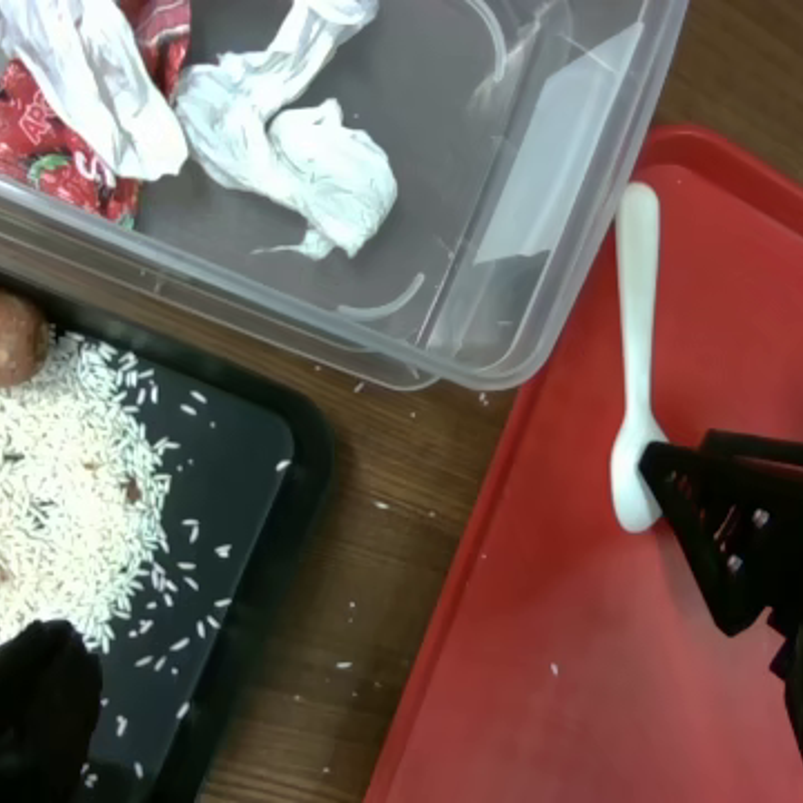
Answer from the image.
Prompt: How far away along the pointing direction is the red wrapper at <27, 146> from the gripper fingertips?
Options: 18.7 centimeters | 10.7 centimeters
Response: 18.7 centimeters

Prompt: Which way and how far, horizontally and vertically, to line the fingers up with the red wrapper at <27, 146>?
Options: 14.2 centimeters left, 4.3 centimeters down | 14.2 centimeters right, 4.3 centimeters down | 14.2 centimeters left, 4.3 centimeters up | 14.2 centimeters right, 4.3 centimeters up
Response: 14.2 centimeters left, 4.3 centimeters up

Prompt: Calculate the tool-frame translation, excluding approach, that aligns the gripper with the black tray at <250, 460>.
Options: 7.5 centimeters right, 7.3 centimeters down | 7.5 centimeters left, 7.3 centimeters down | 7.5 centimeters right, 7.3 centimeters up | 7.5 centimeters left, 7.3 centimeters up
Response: 7.5 centimeters left, 7.3 centimeters down

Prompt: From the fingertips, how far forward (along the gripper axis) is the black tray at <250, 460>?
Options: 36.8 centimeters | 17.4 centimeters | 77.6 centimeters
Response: 17.4 centimeters

